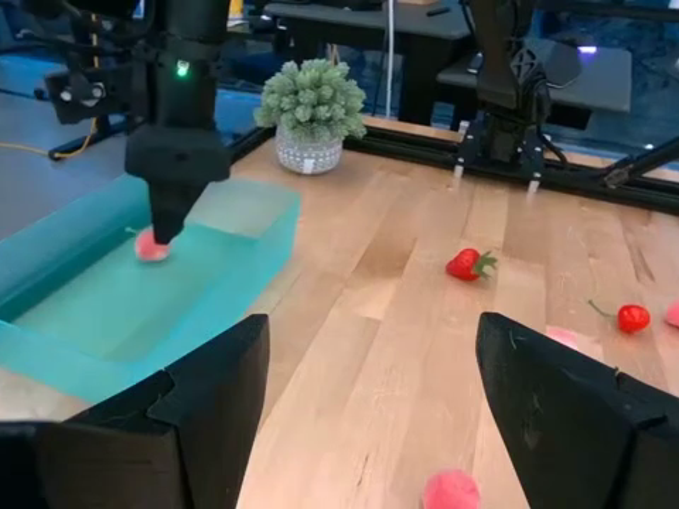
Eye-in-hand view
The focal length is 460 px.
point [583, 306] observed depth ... 450 mm
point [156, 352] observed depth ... 288 mm
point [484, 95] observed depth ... 619 mm
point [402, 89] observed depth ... 1065 mm
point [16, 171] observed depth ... 2721 mm
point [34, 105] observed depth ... 3634 mm
